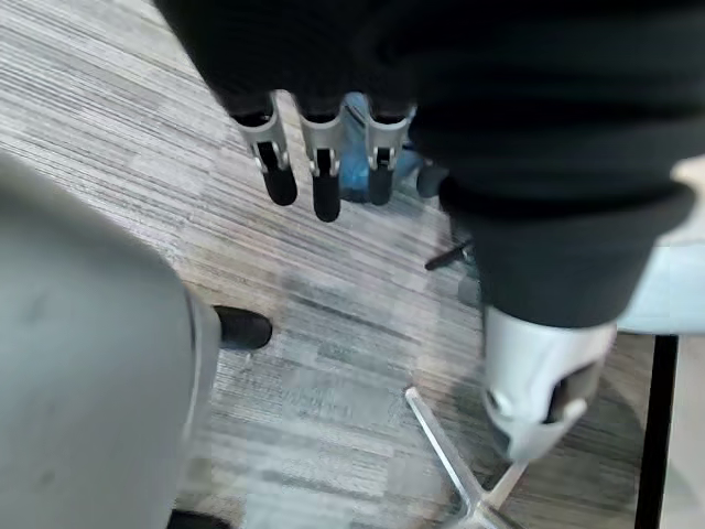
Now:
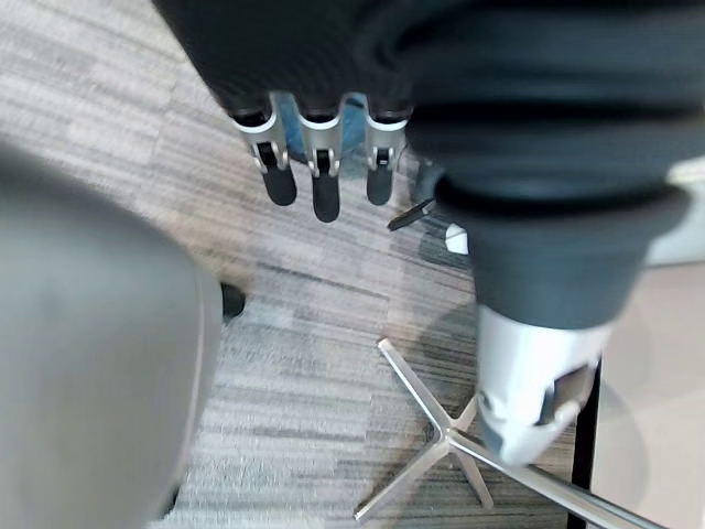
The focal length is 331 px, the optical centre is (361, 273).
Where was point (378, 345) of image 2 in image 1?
[405, 393]
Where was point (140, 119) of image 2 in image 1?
[197, 153]
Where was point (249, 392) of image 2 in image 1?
[264, 430]
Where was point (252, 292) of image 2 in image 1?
[280, 325]
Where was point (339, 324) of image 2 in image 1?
[365, 367]
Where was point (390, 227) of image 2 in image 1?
[428, 267]
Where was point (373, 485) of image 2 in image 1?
out of view
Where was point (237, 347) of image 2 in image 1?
[258, 381]
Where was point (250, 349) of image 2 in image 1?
[271, 385]
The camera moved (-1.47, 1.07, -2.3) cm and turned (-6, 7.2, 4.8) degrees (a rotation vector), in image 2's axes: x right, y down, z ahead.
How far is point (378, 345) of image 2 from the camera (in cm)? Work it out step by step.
In image 1: (405, 393)
Lens distortion: small
Corrected for the turn = (405, 393) rotated by (6, -7.2, -4.8) degrees = (370, 352)
Parallax in x = 370 − 378 = -8 px, too small to triangulate
Depth by eye ≈ 66.3 cm
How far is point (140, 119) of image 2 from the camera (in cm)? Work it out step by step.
In image 1: (197, 153)
Lens distortion: small
Corrected for the turn = (197, 153) rotated by (6, -7.2, -4.8) degrees = (120, 119)
Parallax in x = 120 − 140 = -20 px
Pixels from centre = 120 − 361 = -241 px
Depth = (focal length × move right − pixels from centre × move ahead) ÷ parallax = (331 × (-1.47) − (-241) × (-2.3)) ÷ (-20) = (-486.57 − 554.3) ÷ (-20) = -1040.87 ÷ (-20) = 52.0 cm
